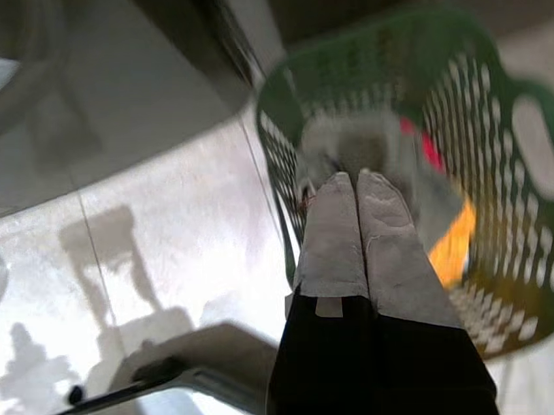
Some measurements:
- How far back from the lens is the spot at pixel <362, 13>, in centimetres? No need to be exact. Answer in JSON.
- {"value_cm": 50}
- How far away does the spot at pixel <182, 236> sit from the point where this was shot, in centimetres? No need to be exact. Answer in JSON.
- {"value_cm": 78}
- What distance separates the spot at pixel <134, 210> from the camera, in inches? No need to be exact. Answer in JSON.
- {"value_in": 32}
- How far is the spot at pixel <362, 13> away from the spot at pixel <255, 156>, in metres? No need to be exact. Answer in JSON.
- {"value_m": 0.34}
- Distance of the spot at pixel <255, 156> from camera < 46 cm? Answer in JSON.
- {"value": false}
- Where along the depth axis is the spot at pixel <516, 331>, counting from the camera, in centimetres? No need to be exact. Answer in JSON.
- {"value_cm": 43}
